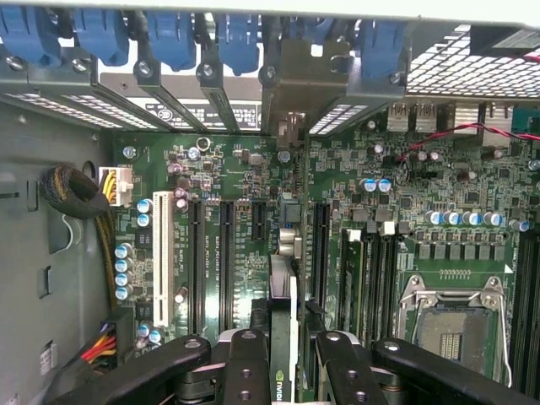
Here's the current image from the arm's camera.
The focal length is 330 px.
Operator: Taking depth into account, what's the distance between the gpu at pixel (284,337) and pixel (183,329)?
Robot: My estimate is 11.8 cm.
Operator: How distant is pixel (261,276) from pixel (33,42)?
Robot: Best guess: 17.2 cm.
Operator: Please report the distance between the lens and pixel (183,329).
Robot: About 22.3 cm from the camera.
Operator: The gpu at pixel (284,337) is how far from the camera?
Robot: About 13.0 cm.
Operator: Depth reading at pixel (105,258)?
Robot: Roughly 21.5 cm.
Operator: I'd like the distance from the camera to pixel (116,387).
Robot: The depth is 7.6 cm.
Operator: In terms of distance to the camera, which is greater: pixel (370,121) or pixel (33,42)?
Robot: I think pixel (370,121).
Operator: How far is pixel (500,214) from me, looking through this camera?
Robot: Close to 22.5 cm.
